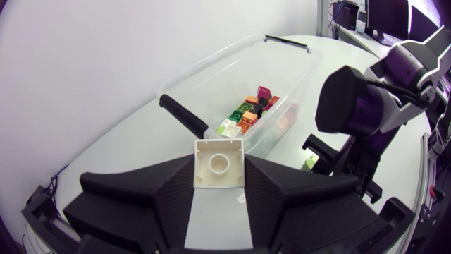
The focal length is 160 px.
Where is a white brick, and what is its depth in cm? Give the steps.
Location: (219, 164)
Opposite edges: (219, 139), (219, 188)
Apparent size = 188 - 139 = 49 px
Real size ≈ 3.2 cm
Depth = focal length * real size / apparent size = 160 * 3.2 / 49 = 10.4 cm
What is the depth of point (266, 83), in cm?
41.8
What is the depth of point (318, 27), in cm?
72.9
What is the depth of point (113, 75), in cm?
42.8
